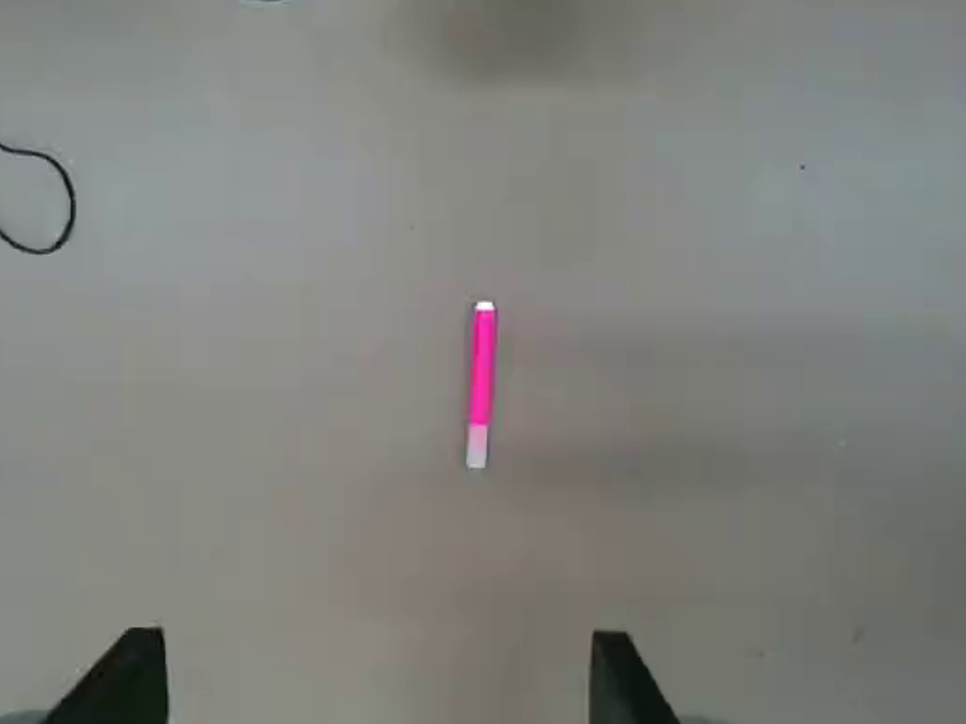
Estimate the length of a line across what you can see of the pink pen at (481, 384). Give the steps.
True size ≈ 13.5 cm
Edges: (477, 469), (485, 302)
Size in the image = √((485 − 477)² + (469 − 302)²) = 167 px
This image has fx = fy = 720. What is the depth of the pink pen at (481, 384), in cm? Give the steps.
Distance = focal length × true size / size in the image = 720 × 13.5 / 167 = 58.2 cm
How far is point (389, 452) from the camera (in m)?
0.595
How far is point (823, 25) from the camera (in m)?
0.525
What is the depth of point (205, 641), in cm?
63.2
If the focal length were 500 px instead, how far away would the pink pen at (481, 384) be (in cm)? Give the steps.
Distance = focal length × true size / size in the image = 500 × 13.5 / 167 = 40.4 cm
